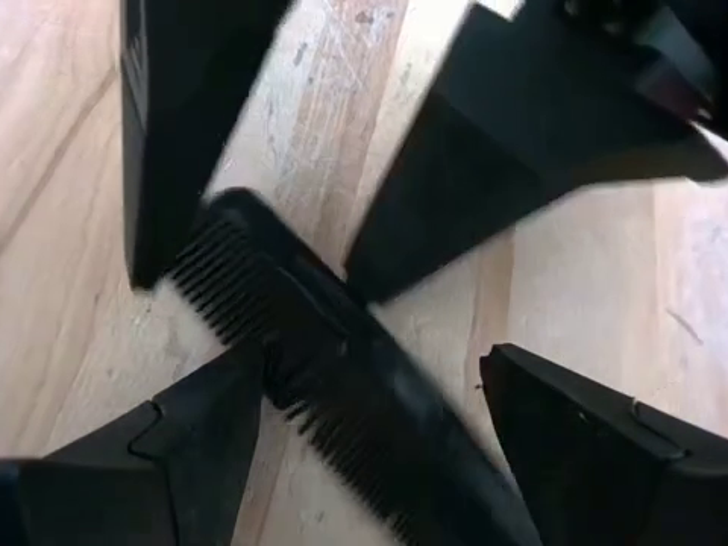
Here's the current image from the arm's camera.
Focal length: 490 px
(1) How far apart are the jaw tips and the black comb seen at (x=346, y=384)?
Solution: From the fingertips, the distance to the black comb seen at (x=346, y=384) comes to 13 millimetres.
